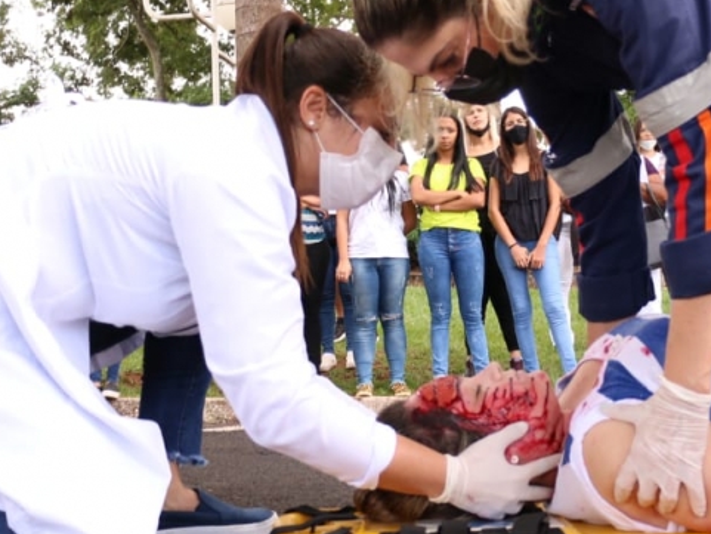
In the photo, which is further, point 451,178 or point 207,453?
point 451,178

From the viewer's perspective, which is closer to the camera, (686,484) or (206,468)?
(686,484)

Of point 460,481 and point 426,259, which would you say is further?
point 426,259

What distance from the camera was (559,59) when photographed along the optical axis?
2.65 m

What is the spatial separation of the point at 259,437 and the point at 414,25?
0.78 m

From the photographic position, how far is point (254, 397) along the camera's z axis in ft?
7.54

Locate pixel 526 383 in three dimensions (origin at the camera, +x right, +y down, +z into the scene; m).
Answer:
(0.35, 0.24, 2.65)

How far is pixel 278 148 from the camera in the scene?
246 cm

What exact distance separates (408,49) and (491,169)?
4628mm

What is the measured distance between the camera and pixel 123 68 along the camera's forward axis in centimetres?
2099

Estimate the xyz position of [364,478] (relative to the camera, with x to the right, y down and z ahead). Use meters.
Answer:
(0.02, 0.38, 2.36)

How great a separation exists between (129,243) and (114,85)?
19.4 meters

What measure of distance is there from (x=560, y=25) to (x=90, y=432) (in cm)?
118

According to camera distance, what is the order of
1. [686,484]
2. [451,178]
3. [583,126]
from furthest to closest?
[451,178], [583,126], [686,484]

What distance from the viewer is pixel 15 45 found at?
24.0 metres

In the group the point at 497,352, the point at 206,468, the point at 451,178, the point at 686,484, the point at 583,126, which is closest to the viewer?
the point at 686,484

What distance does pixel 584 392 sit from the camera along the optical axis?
270 centimetres

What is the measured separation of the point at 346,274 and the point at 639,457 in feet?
15.8

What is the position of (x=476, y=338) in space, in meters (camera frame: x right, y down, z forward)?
(0.63, 0.37, 6.68)

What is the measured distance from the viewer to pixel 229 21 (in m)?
10.8

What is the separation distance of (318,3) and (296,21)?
16.2 metres

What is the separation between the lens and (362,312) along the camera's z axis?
6748 mm

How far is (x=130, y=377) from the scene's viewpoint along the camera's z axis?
7589 millimetres
